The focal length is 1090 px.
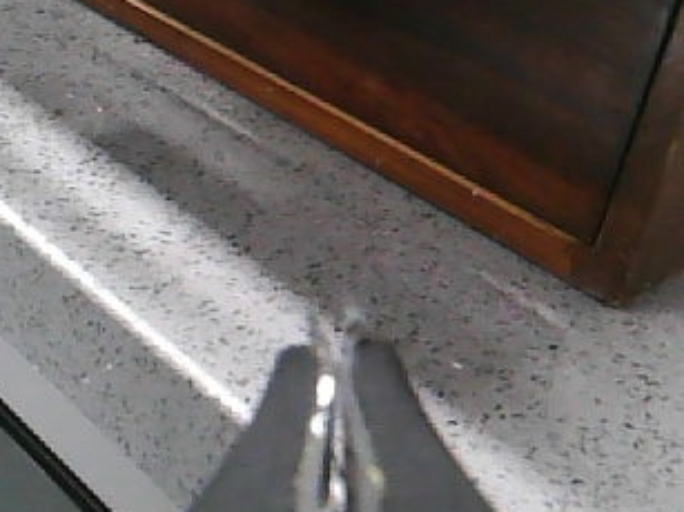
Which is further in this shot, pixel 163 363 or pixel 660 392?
pixel 660 392

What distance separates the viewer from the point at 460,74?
332 millimetres

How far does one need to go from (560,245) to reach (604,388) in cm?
5.0

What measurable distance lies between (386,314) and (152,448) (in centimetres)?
7.0

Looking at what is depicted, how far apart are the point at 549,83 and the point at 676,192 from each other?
0.048 metres

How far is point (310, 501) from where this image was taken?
3.36 inches

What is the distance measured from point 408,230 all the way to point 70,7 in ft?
0.658

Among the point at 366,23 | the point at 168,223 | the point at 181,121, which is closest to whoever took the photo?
the point at 168,223

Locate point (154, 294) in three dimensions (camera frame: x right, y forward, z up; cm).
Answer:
(-4.9, 28.9, -1.0)

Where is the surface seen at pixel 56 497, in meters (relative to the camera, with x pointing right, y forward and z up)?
(-0.082, 0.325, -0.069)

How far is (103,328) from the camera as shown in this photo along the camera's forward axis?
286 millimetres

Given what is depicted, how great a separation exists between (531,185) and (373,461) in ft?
0.805

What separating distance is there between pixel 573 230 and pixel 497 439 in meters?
0.081

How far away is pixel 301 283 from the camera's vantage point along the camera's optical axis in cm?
30.7

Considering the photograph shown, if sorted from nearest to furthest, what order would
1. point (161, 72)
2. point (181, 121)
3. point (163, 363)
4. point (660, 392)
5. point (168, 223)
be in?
point (163, 363)
point (660, 392)
point (168, 223)
point (181, 121)
point (161, 72)

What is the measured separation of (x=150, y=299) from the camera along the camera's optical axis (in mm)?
288

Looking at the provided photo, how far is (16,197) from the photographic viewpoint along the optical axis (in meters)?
0.320

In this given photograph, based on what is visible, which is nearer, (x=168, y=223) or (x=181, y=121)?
(x=168, y=223)

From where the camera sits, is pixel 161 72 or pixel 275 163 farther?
pixel 161 72

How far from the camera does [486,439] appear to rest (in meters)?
0.265

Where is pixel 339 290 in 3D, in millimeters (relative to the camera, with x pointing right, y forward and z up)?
(-1, 307, -9)

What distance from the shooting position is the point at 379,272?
31.9 cm

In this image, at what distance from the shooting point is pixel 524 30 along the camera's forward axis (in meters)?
0.311
